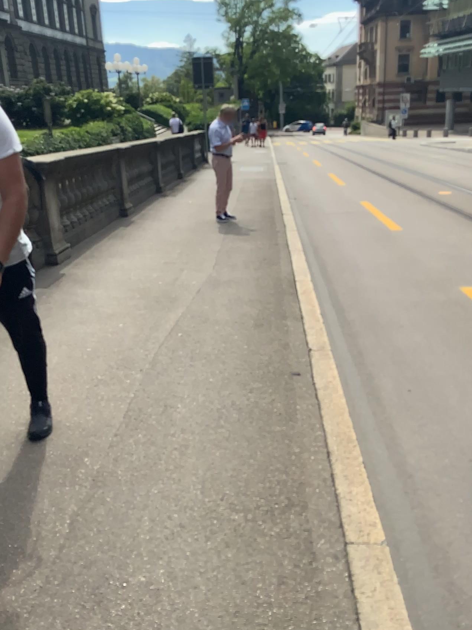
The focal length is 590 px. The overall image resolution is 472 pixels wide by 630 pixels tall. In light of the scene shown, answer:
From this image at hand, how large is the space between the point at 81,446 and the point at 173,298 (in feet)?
7.21

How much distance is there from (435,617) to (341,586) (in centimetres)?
31

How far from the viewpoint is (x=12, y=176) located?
2286 millimetres

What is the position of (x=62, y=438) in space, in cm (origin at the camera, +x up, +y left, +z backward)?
(-57, 80, -274)

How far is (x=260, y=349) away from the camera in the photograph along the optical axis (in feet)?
12.3

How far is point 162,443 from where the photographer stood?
2.71 metres

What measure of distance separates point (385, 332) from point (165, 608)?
9.35 feet

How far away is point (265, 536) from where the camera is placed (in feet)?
6.93

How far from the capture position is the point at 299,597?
1.85 metres

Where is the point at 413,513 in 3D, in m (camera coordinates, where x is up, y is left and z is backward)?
(-0.79, -0.70, -2.35)

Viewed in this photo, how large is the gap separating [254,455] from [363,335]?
74.0 inches

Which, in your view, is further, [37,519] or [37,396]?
[37,396]

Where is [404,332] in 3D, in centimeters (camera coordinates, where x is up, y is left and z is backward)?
(-12, -121, -421)

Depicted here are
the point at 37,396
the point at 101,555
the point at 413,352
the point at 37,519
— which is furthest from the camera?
the point at 413,352

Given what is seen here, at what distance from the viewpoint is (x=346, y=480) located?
8.04 ft

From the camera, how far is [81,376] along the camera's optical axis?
133 inches

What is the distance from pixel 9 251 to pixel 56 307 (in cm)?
230

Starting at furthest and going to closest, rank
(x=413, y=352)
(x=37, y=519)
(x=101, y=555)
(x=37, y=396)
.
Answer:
(x=413, y=352) → (x=37, y=396) → (x=37, y=519) → (x=101, y=555)

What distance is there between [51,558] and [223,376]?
154 centimetres

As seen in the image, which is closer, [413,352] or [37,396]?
[37,396]

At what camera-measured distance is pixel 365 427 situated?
3.01m

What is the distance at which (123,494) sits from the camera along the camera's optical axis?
7.71ft

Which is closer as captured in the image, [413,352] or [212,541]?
[212,541]
